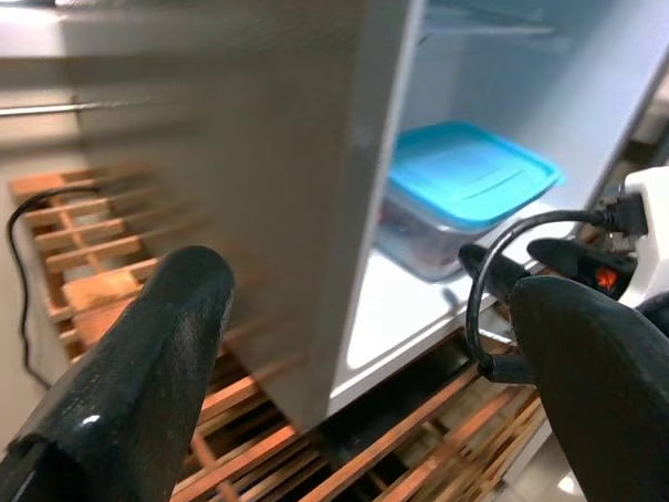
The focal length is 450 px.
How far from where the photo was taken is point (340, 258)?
0.21 metres

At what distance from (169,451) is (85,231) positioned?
0.43m

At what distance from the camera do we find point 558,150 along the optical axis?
1.585ft

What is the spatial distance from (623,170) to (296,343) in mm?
401

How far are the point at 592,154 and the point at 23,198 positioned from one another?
0.59m

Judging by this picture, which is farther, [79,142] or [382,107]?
[79,142]

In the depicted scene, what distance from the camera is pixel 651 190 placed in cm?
22.6

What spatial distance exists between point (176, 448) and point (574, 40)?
0.51 m

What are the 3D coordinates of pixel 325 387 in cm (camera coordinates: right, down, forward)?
(-0.5, 8.2, 26.8)

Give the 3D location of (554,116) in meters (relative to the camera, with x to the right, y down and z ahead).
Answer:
(0.235, -0.144, 0.475)

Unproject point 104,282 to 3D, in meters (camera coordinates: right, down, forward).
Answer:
(-0.189, 0.026, 0.367)

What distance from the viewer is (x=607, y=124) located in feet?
1.45

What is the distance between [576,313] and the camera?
0.08 m

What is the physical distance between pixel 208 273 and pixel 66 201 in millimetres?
468

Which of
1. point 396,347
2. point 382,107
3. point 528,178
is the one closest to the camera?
point 382,107

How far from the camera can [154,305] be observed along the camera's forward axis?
7.2cm

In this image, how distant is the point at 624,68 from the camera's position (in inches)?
16.39

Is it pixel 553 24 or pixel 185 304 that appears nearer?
pixel 185 304

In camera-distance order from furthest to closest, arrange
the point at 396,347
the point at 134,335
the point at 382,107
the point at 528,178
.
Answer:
the point at 528,178 > the point at 396,347 > the point at 382,107 > the point at 134,335

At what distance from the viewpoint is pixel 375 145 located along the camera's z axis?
0.592ft

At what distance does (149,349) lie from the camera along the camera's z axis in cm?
6.3

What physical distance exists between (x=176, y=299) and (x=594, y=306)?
7.4cm

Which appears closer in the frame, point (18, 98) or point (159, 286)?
point (159, 286)
